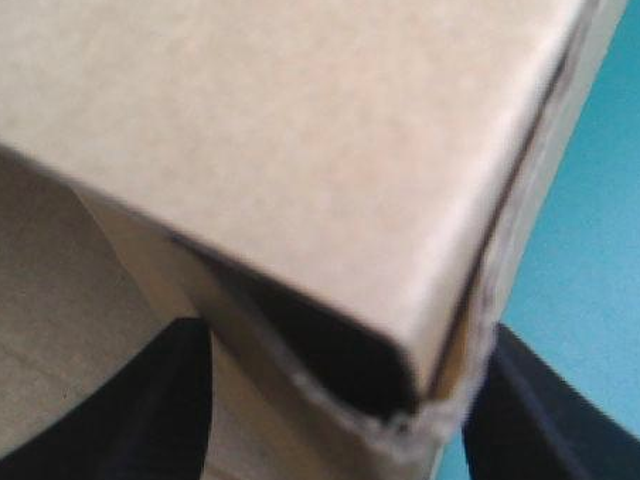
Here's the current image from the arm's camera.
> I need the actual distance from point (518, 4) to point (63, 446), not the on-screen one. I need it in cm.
6.8 cm
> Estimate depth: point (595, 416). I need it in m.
0.090 m
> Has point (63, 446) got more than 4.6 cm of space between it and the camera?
yes
